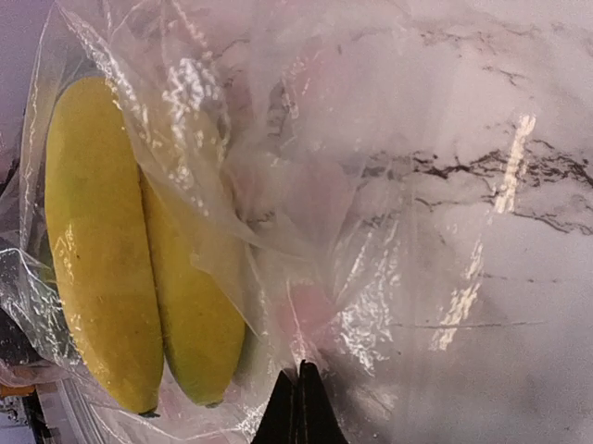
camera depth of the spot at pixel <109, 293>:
3 in
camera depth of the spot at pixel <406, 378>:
3 in
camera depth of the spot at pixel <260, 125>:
5 in
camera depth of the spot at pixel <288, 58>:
5 in
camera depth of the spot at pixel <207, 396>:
4 in
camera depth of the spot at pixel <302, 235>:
4 in
